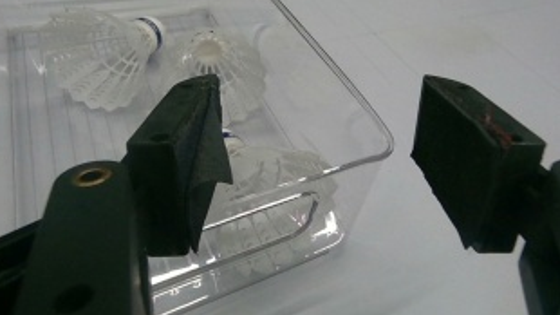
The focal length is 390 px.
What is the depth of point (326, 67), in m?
0.194
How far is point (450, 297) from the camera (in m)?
0.197
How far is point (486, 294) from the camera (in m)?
0.202
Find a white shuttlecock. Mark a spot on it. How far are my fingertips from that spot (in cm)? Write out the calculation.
Where the fingertips would meet: pixel (317, 113), depth ≈ 10.8 cm
White shuttlecock: pixel (96, 46), depth ≈ 25.1 cm
Forward = object depth − fingertip depth = 25.1 − 10.8 = 14.3 cm
Right of the fingertips ≈ -13.6 cm
Down from the fingertips ≈ -5.0 cm
Straight-line distance = √(forward² + right² + down²) = √(14.3² + (-13.6)² + (-5.0)²) = 20.4 cm
